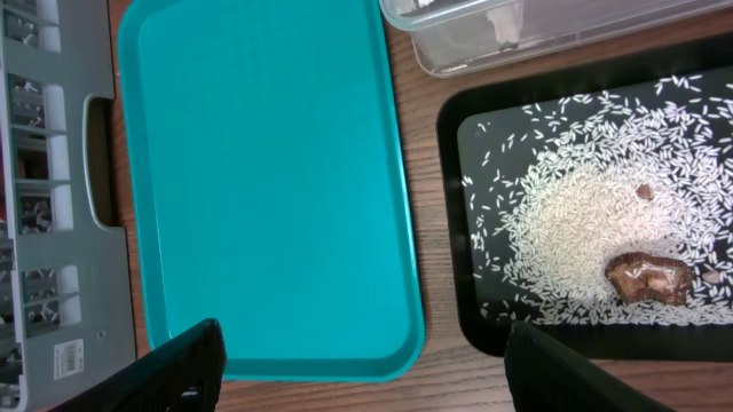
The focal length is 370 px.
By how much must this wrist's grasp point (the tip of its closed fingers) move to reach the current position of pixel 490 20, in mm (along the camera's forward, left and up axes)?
(126, -76, 145)

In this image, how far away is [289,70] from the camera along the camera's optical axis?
35.2 centimetres

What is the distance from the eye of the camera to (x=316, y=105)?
1.123 ft

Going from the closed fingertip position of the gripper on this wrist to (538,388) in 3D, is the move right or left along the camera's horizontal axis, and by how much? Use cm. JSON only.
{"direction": "right", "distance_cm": 3.7}

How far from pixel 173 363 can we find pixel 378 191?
0.846ft

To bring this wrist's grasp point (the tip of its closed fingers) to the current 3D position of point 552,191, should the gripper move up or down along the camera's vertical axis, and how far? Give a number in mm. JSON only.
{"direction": "up", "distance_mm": 44}

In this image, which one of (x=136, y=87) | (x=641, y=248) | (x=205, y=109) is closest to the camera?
(x=641, y=248)

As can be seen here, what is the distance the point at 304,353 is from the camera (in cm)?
34.6

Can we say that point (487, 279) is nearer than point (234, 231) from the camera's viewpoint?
Yes

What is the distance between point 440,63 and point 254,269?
25.3 cm

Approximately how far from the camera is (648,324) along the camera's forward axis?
0.25 meters

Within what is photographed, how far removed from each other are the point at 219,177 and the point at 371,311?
0.20 m

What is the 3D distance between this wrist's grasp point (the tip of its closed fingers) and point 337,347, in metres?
0.26

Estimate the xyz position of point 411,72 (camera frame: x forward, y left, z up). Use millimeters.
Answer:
(311, -41, 111)

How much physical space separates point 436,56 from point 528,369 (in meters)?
0.24

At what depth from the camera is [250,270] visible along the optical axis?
14.49 inches

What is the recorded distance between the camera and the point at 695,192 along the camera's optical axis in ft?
0.80

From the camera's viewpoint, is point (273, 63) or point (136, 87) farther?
point (136, 87)

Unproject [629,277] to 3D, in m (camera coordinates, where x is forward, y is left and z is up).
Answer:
(0.240, -0.173, -0.048)

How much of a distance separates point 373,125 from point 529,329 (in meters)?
0.26

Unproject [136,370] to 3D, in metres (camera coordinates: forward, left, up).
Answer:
(0.066, 0.040, -0.030)

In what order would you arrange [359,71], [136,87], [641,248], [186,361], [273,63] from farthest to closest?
1. [136,87]
2. [273,63]
3. [359,71]
4. [641,248]
5. [186,361]

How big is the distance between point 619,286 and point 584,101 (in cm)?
13.1

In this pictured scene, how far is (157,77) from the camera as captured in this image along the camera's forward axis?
16.18 inches

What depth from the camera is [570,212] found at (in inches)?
10.56

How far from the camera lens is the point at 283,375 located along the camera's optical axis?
0.34 meters
